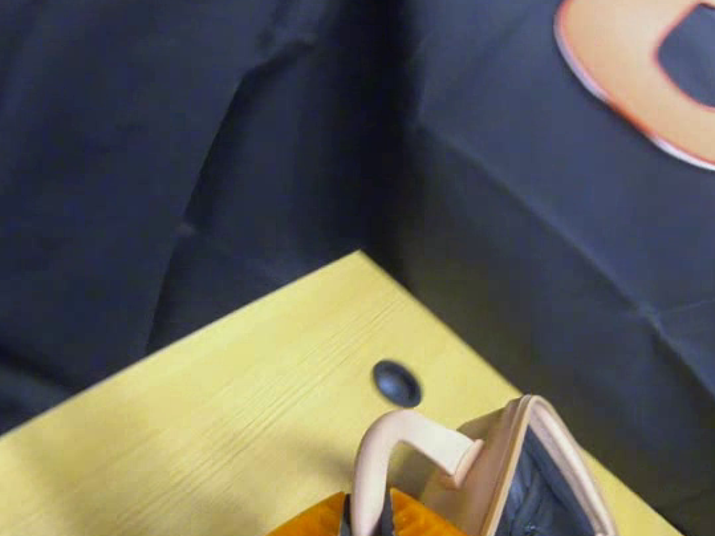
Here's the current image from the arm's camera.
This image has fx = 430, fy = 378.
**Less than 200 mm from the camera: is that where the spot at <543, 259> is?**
No.

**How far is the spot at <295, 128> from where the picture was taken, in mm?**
475 mm.

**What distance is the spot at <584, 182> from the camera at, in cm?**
35.5 cm.

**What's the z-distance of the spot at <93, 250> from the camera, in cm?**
47.1 cm.

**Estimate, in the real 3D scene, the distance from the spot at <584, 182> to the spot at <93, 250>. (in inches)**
22.5 in.

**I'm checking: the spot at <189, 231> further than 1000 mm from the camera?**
No.

